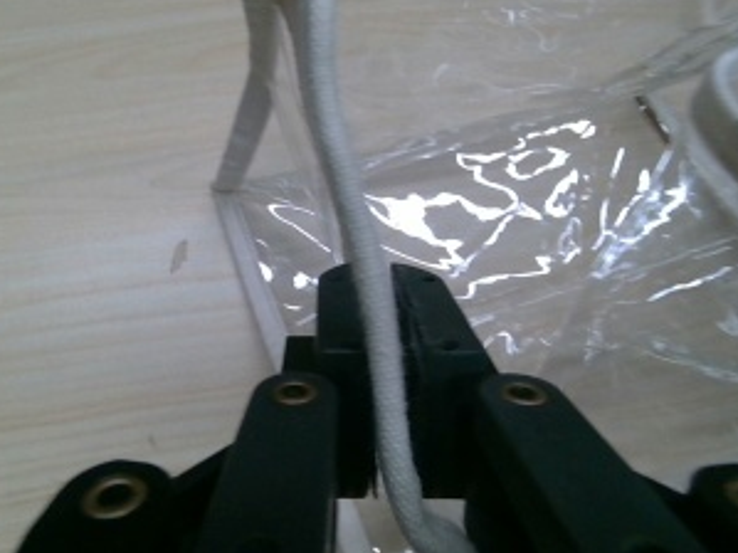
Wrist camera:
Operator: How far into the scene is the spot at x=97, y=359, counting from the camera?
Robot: Close to 21.7 cm.
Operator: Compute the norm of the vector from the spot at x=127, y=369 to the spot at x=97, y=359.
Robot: Just about 1.3 cm.
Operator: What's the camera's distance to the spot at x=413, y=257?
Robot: Somewhere near 26.0 cm.
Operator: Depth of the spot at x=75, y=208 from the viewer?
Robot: 23.8 cm from the camera.
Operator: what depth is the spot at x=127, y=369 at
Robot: 21.8 cm or so.
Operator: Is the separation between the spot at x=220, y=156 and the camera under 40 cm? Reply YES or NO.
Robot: YES
